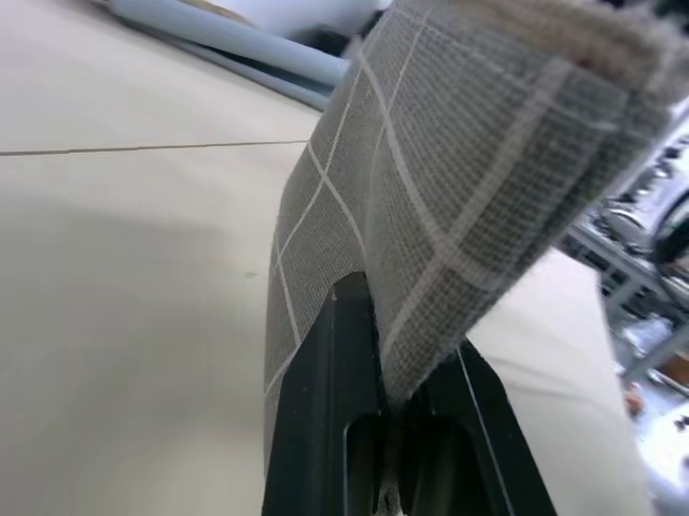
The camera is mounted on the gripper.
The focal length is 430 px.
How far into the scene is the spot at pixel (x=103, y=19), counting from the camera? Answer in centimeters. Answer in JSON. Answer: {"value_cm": 47.1}
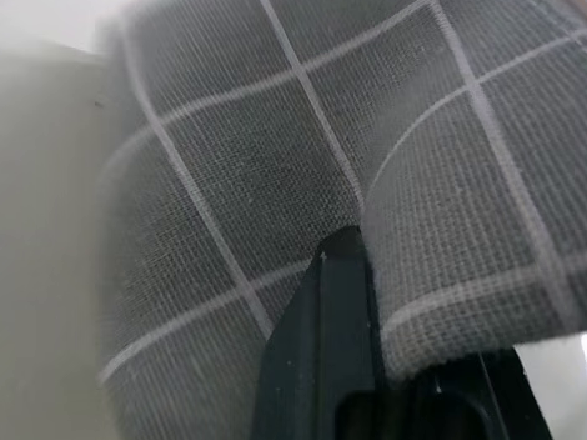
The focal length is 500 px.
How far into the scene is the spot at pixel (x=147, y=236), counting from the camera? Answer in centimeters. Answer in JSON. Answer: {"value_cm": 10.1}
